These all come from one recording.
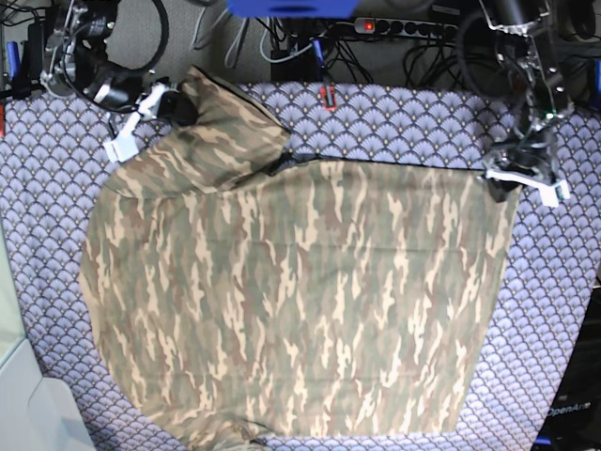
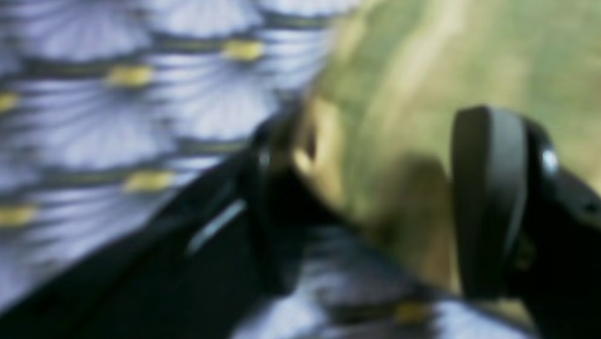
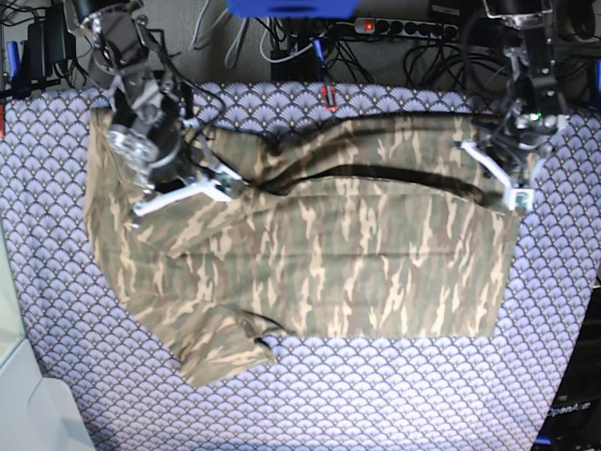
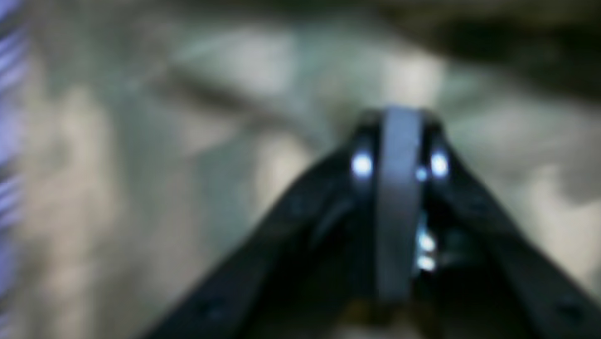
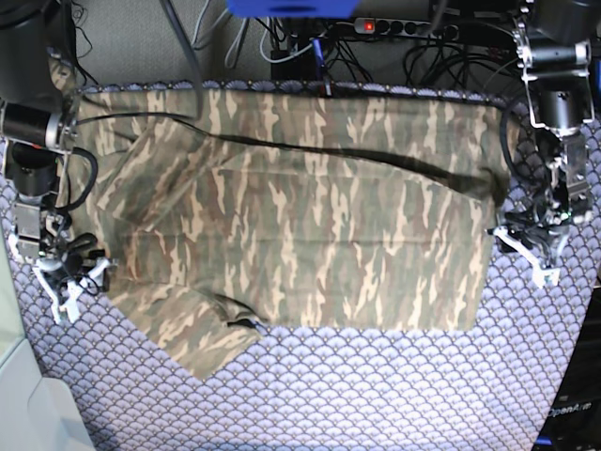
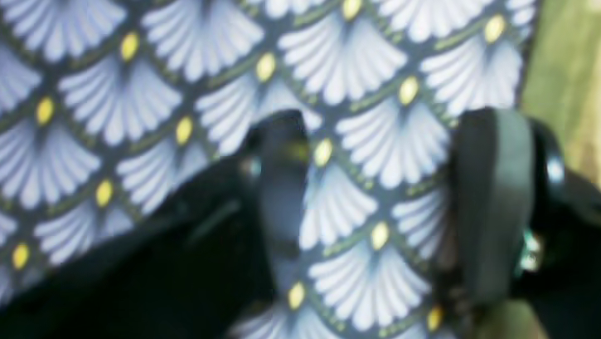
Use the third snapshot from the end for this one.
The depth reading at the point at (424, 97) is 10.9 centimetres.
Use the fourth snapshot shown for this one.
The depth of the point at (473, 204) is 8.1 centimetres.
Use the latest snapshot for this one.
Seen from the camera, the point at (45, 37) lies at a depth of 13.8 centimetres.
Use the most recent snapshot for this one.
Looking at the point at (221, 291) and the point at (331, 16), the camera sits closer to the point at (221, 291).
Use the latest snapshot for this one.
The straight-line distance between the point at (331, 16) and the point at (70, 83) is 7.4 centimetres.
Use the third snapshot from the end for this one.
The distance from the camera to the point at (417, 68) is 10.9 centimetres.
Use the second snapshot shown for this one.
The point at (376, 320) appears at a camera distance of 11.1 centimetres.
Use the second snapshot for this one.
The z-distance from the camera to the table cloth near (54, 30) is 11.2 centimetres.
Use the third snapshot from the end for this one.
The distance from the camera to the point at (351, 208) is 9.1 centimetres.
